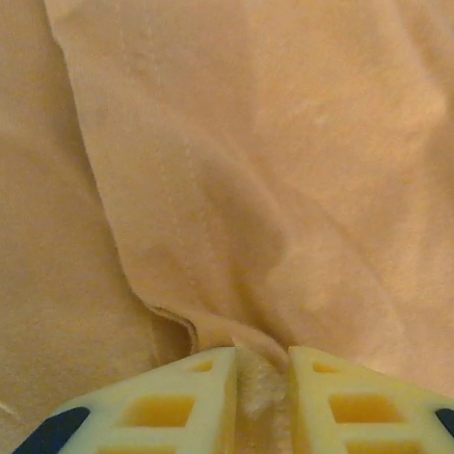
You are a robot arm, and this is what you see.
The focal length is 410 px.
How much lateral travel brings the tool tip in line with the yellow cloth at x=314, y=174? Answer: 0.015 metres to the right
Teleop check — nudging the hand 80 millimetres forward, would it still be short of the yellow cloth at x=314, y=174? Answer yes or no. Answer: No
